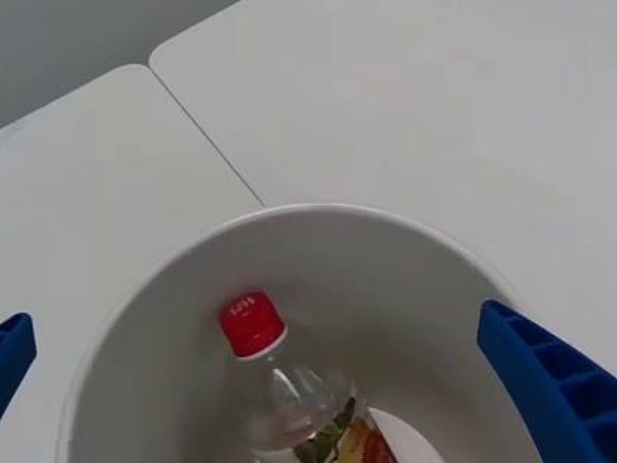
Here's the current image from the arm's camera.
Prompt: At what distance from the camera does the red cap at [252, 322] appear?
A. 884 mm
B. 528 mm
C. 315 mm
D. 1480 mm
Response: C

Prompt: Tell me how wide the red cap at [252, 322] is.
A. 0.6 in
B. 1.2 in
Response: B

